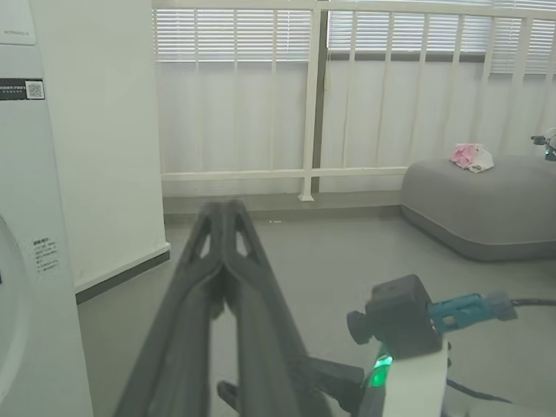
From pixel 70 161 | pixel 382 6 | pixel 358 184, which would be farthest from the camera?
pixel 358 184

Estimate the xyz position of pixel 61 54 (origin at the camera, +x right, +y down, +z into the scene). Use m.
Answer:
(-0.624, -0.444, 0.914)

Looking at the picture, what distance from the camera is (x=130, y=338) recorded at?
985 millimetres

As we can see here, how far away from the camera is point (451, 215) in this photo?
4.482 ft

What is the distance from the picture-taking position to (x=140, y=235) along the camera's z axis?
1.305 m

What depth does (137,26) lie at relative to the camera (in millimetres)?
1096

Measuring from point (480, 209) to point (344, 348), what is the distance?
2.232 ft

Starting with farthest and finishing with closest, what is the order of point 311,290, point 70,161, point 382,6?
point 382,6
point 311,290
point 70,161

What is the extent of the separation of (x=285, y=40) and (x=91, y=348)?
1.427 meters

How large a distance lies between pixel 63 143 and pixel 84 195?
0.610 feet

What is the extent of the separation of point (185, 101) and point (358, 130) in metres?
0.863

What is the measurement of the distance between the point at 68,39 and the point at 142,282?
84.7 centimetres

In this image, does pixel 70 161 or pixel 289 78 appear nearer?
pixel 70 161

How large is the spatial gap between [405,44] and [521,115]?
717mm

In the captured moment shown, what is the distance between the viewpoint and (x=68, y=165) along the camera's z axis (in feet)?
3.282

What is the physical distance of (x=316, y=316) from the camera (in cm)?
112.5

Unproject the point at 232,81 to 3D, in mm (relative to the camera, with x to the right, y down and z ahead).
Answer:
(-218, -596, 1596)

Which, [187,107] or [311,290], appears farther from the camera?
[187,107]

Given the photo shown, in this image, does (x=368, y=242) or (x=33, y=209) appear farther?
(x=368, y=242)

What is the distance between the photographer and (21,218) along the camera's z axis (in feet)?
1.349

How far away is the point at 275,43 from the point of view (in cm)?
156.4

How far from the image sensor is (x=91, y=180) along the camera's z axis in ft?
3.568

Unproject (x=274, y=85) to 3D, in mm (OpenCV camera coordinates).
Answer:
(-22, -592, 1652)
